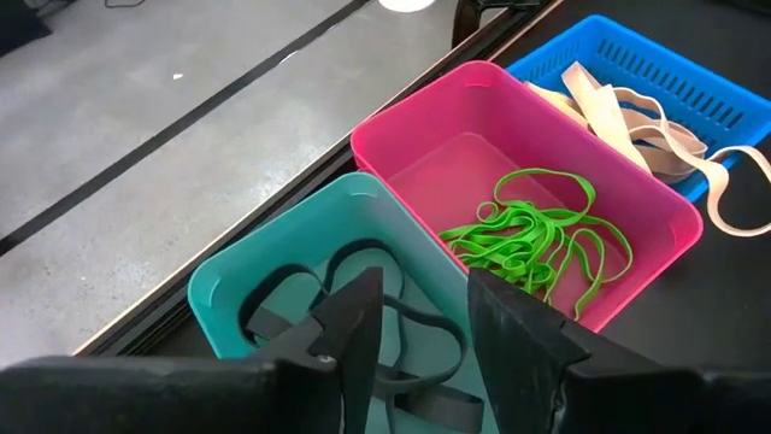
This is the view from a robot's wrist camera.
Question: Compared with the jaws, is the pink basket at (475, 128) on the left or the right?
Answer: right

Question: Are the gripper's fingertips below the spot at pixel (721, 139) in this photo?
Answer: yes

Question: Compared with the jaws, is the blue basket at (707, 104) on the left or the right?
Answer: right

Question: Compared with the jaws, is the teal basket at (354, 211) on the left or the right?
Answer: left

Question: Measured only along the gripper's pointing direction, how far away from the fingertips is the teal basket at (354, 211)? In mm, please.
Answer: 153 millimetres

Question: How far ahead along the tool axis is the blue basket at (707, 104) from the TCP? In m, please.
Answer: 0.201 metres

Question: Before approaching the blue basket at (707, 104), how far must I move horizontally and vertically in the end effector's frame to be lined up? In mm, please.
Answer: 224 millimetres to the right, 39 millimetres up

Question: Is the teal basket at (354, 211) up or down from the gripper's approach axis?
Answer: down

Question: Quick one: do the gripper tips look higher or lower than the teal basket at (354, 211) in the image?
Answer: lower

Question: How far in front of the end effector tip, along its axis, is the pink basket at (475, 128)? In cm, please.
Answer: 23.9 centimetres

